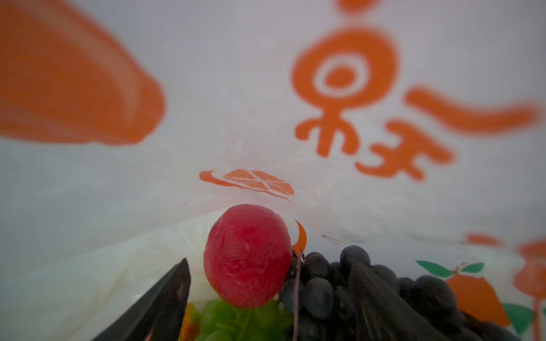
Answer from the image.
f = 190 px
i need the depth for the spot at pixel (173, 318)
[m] 0.082 metres
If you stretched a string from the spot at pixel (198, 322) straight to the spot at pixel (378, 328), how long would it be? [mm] 120 millimetres
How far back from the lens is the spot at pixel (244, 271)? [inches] 4.2 inches
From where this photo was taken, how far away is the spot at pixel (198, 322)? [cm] 13.6 centimetres
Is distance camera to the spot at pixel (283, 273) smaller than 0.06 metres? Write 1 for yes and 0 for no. 0
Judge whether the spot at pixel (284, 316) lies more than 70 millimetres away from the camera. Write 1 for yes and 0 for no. 1
